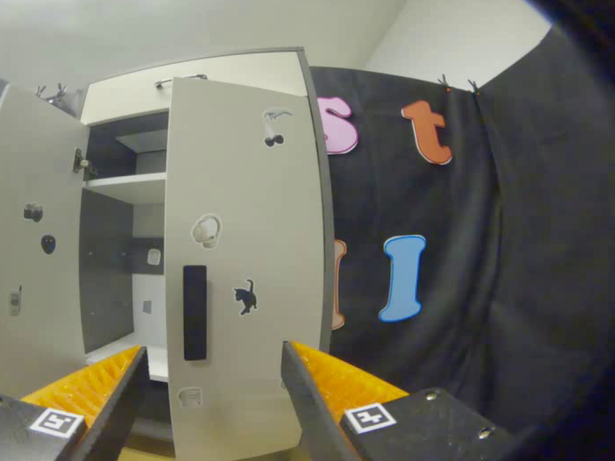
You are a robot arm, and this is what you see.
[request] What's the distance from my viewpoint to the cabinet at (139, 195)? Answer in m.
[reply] The image puts the cabinet at (139, 195) at a depth of 0.603 m.
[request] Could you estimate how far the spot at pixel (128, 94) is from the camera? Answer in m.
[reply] In this image, the depth of the spot at pixel (128, 94) is roughly 0.467 m.
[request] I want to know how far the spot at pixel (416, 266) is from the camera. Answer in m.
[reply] The range from the camera to the spot at pixel (416, 266) is 0.905 m.
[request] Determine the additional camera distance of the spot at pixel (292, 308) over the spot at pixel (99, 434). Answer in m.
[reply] The camera's distance to the spot at pixel (292, 308) is greater than its distance to the spot at pixel (99, 434) by 0.384 m.
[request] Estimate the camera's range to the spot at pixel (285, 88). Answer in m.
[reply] From the lens, the spot at pixel (285, 88) is about 0.507 m away.
